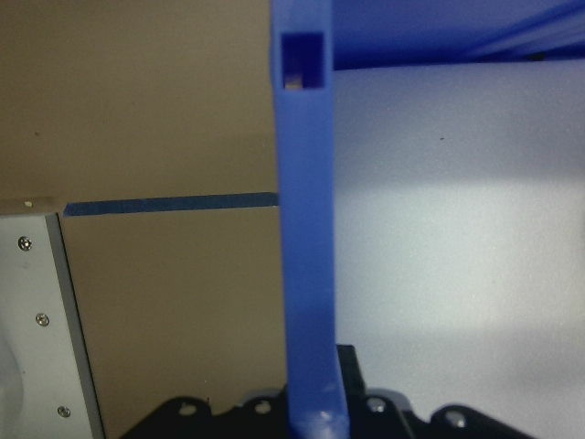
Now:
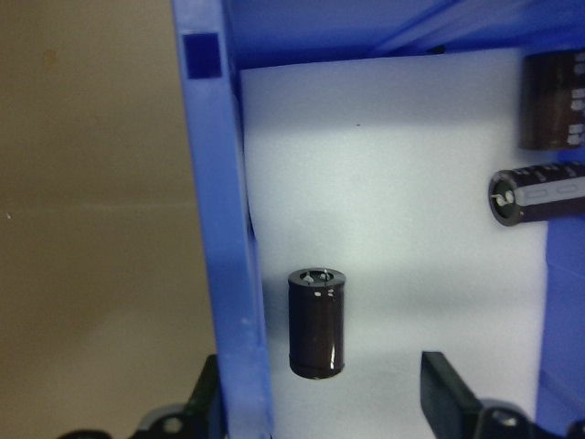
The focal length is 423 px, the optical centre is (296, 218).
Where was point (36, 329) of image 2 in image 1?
out of view
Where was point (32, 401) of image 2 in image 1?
[23, 49]
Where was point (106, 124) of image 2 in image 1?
out of view
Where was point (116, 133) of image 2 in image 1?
out of view
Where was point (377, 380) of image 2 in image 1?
out of view
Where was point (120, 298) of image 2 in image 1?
out of view
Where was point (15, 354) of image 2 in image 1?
out of view
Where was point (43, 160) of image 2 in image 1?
out of view
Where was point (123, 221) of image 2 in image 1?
out of view
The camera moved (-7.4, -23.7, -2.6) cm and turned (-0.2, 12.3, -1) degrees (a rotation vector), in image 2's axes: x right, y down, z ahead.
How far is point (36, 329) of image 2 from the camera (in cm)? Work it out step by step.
Same point in image 1: out of view, so can't triangulate
Estimated depth ≈ 25.3 cm
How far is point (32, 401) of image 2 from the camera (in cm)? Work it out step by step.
Same point in image 1: (23, 49)
Lens distortion: small
With the camera's turn undone = (23, 49) rotated by (0.2, -12.3, 1) degrees = (-126, 8)
Parallax in y = 8 - 401 = -393 px
Pixels from centre = 8 - 218 = -210 px
Depth = (focal length × move down - pixels from centre × move ahead) / parallax = (423 × (-23.7) - (-210) × (-2.6)) / (-393) = (-10025.1 - 546) / (-393) = -10571.1 / (-393) = 26.9 cm
